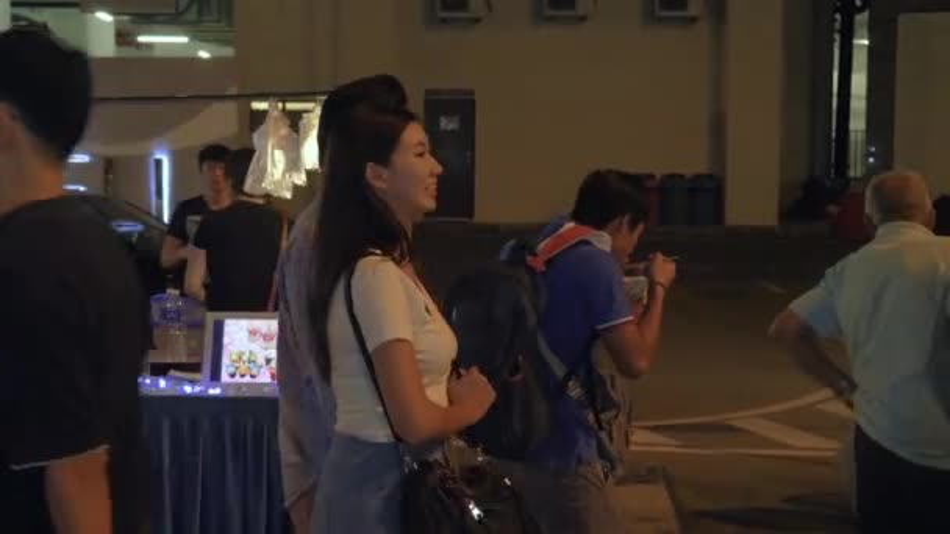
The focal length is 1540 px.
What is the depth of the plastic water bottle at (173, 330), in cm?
626.2
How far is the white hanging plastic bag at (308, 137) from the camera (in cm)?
826.2
